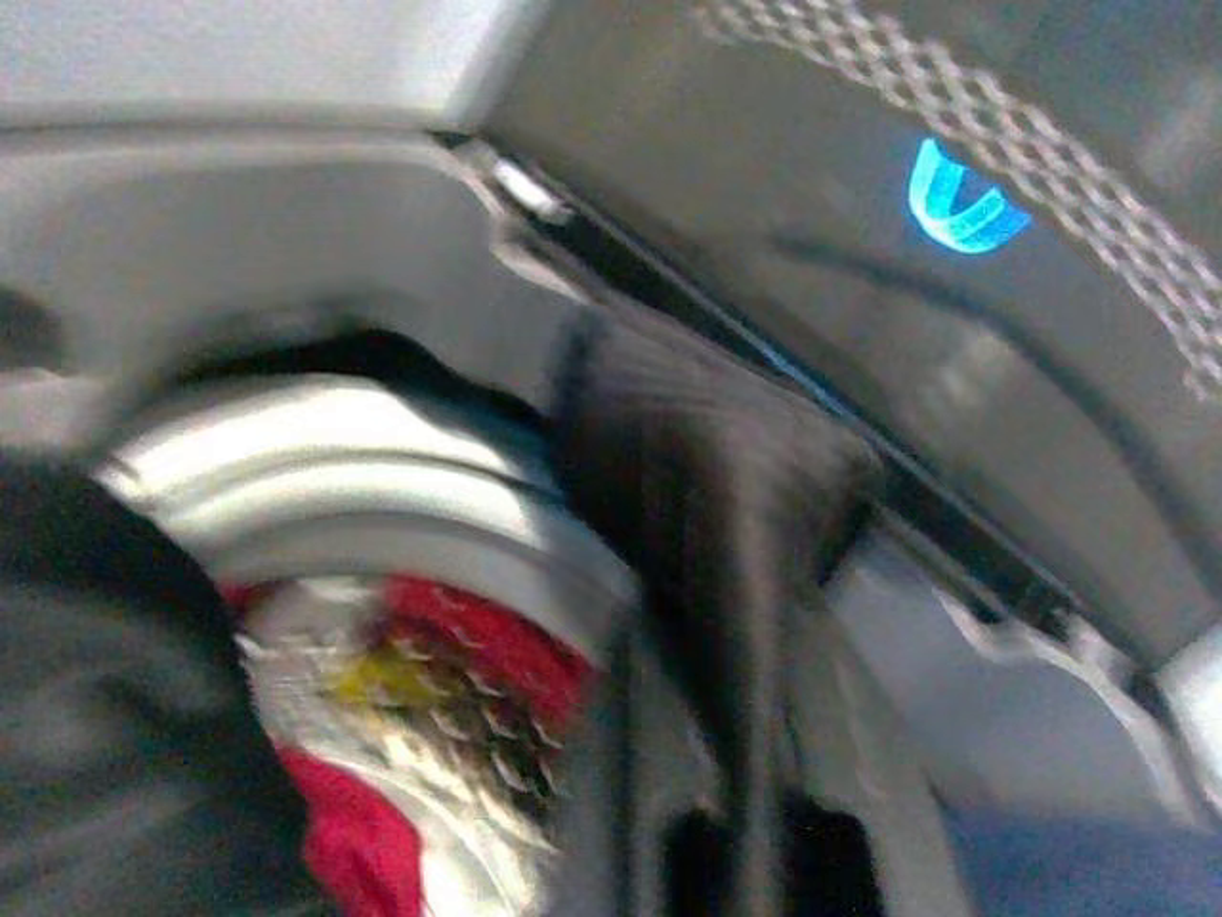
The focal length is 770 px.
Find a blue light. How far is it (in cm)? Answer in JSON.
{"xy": [959, 201], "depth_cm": 32.9}
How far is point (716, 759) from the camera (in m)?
0.069
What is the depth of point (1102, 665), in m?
0.327
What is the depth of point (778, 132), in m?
0.352
